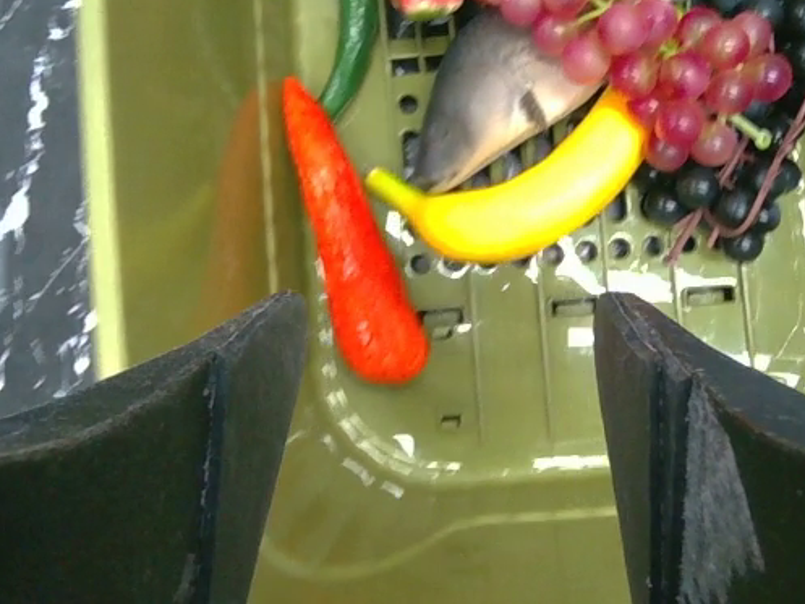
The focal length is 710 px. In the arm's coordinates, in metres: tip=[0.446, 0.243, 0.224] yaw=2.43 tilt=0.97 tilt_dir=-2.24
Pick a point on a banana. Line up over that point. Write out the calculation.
Banana: pixel (488, 224)
Spot straight below the gripper: (485, 293)
Offset right in the image ~ 0.003 m
Offset up in the image ~ 0.029 m
Image right, in the arm's axes = (cos(yaw), sin(yaw)) = (cos(2.43), sin(2.43)) = (-0.757, 0.653)
Image up, in the arm's axes = (-sin(yaw), cos(yaw)) = (-0.653, -0.757)
Move = offset right * image right + offset up * image up = 0.003 * (-0.757, 0.653) + 0.029 * (-0.653, -0.757) = (-0.021, -0.020) m
Goal = tip + move = (0.446, 0.243) + (-0.021, -0.020) = (0.425, 0.223) m
Distance to move = sqrt((-0.021)**2 + (-0.020)**2) = 0.029 m
Lined up to begin with (within 0.02 m)? 0.029 >= 0.02, so no
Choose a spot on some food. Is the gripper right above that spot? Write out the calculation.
Food: pixel (378, 332)
Spot straight below the gripper: (485, 293)
Offset right in the image ~ -0.044 m
Offset up in the image ~ -0.017 m
Image right, in the arm's axes = (cos(yaw), sin(yaw)) = (cos(2.43), sin(2.43)) = (-0.757, 0.653)
Image up, in the arm's axes = (-sin(yaw), cos(yaw)) = (-0.653, -0.757)
Move = offset right * image right + offset up * image up = -0.044 * (-0.757, 0.653) + (-0.017) * (-0.653, -0.757) = (0.044, -0.016) m
Goal = tip + move = (0.446, 0.243) + (0.044, -0.016) = (0.490, 0.227) m
Distance to move = sqrt(0.044**2 + (-0.016)**2) = 0.047 m
Lined up (within 0.02 m)? 0.047 >= 0.02, so no
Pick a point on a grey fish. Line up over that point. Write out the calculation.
Grey fish: pixel (502, 94)
Spot straight below the gripper: (485, 293)
Offset right in the image ~ 0.010 m
Offset up in the image ~ 0.082 m
Image right, in the arm's axes = (cos(yaw), sin(yaw)) = (cos(2.43), sin(2.43)) = (-0.757, 0.653)
Image up, in the arm's axes = (-sin(yaw), cos(yaw)) = (-0.653, -0.757)
Move = offset right * image right + offset up * image up = 0.010 * (-0.757, 0.653) + 0.082 * (-0.653, -0.757) = (-0.061, -0.056) m
Goal = tip + move = (0.446, 0.243) + (-0.061, -0.056) = (0.385, 0.187) m
Distance to move = sqrt((-0.061)**2 + (-0.056)**2) = 0.083 m
Lined up to begin with (within 0.02 m)? 0.083 >= 0.02, so no
